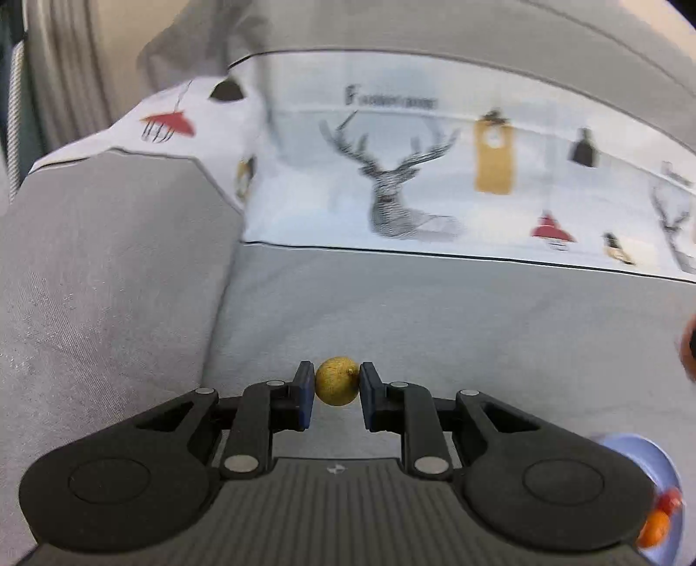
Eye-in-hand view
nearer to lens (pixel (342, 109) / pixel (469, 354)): pixel (469, 354)
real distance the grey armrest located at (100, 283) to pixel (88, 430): 0.098 metres
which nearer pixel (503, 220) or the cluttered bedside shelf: not visible
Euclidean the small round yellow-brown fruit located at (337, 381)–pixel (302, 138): 0.385 metres
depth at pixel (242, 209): 0.348 metres
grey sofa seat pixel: (435, 331)
